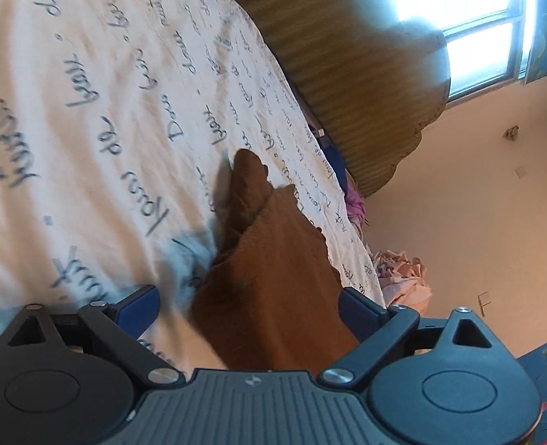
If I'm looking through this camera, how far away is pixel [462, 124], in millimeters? 1683 millimeters
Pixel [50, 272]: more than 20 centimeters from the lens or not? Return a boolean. false
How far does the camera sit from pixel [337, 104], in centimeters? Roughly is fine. 130 centimeters
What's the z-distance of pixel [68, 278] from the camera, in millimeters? 99 millimeters
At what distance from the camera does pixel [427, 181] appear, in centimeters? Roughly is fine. 221 centimeters
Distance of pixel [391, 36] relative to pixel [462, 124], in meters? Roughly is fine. 1.09 meters
